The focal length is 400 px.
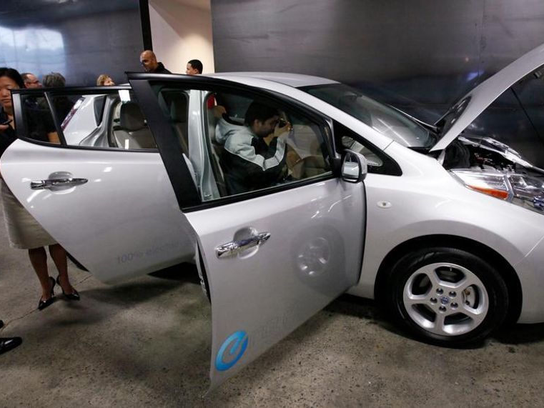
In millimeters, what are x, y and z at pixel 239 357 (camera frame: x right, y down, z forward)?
(-130, 618, 1627)

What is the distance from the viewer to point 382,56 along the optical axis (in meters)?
4.44

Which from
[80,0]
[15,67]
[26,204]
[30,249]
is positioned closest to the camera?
[26,204]

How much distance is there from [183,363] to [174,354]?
10 cm

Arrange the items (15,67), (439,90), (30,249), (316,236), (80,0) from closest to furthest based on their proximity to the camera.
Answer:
(316,236)
(30,249)
(439,90)
(80,0)
(15,67)

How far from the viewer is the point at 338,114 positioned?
2.16m

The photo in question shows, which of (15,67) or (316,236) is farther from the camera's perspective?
(15,67)

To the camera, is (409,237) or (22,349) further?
(22,349)

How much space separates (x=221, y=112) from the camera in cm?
210

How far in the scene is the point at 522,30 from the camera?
12.1 feet

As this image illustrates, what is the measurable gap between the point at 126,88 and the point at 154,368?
5.00ft

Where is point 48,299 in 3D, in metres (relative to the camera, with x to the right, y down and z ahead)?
(-1.51, 0.65, 2.86)

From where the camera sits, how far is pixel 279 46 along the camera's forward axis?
5.11 meters

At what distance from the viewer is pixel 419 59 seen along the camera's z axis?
13.9 feet

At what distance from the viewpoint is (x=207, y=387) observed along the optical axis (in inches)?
77.2

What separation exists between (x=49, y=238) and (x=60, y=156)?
59 cm

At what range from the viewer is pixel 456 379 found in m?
1.89

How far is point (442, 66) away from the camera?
4.14 m

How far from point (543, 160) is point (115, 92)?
396 cm

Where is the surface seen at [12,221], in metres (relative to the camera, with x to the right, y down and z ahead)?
(-1.58, 0.10, 2.58)

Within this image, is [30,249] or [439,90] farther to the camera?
[439,90]

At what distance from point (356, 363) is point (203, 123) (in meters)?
1.46

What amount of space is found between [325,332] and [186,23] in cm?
699
